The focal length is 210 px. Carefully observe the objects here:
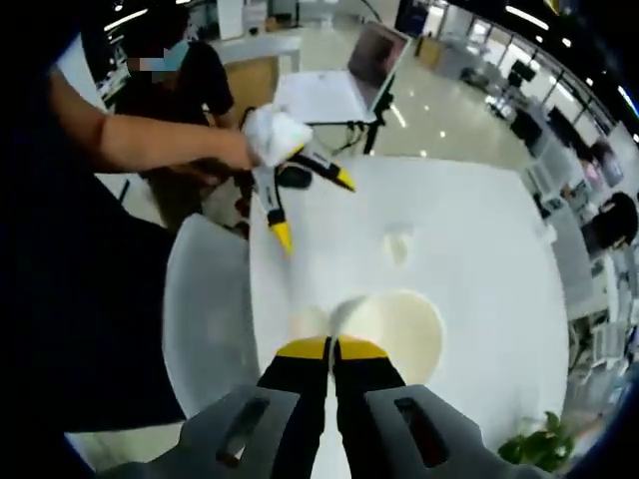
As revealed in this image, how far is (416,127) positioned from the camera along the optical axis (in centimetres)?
200.2

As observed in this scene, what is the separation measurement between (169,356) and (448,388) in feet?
1.952

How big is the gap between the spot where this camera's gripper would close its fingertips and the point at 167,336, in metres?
0.319

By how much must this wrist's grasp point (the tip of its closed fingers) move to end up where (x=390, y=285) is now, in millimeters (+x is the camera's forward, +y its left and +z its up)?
(331, -131, -40)

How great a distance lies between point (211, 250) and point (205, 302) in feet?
0.348

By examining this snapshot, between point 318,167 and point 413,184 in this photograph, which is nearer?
point 318,167

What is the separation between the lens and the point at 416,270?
477mm

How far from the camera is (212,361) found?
13.31 inches

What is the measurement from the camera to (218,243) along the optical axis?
0.397 meters

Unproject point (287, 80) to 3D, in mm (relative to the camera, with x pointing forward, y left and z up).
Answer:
(539, 138, 547)

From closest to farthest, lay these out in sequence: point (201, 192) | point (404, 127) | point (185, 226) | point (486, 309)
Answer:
point (185, 226)
point (486, 309)
point (201, 192)
point (404, 127)

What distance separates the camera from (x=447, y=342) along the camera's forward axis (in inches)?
16.08

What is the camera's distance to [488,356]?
390 mm

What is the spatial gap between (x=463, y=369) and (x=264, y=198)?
0.585 m

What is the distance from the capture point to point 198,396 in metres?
0.260

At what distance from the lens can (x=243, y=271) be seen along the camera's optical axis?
18.60 inches

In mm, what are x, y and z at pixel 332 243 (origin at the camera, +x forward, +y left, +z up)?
(490, -11, 0)

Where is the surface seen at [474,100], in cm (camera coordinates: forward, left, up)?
(282.0, -305.9, 300.5)

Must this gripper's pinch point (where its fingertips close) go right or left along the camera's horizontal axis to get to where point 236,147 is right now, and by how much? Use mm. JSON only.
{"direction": "left", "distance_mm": 146}

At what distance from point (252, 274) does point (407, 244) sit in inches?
14.95

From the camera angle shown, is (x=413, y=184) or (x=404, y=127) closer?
(x=413, y=184)

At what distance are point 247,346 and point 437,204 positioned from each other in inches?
25.71

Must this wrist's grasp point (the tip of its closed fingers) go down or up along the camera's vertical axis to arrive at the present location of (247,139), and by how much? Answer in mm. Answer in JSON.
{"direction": "up", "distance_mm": 208}

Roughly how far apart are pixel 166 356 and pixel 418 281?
0.545m

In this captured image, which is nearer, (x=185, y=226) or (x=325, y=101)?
(x=185, y=226)

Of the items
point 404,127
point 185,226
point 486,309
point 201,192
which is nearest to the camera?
point 185,226

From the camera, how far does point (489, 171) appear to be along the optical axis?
0.679 metres
